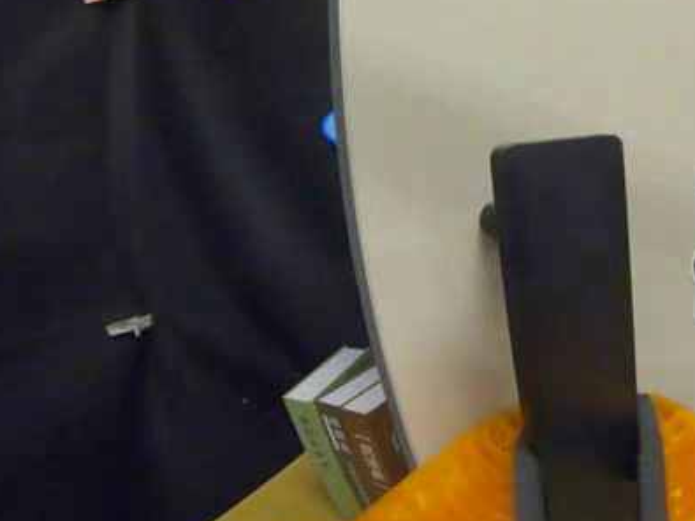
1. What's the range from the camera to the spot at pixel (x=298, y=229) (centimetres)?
approx. 85.4 centimetres
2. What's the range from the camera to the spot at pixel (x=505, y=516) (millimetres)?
approx. 105 millimetres
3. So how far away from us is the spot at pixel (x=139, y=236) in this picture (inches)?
approx. 38.7 inches
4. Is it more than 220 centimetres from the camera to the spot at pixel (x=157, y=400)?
no
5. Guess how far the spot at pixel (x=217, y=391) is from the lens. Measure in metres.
approx. 1.025 metres
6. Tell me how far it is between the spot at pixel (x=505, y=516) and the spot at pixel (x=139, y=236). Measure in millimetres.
approx. 969 millimetres
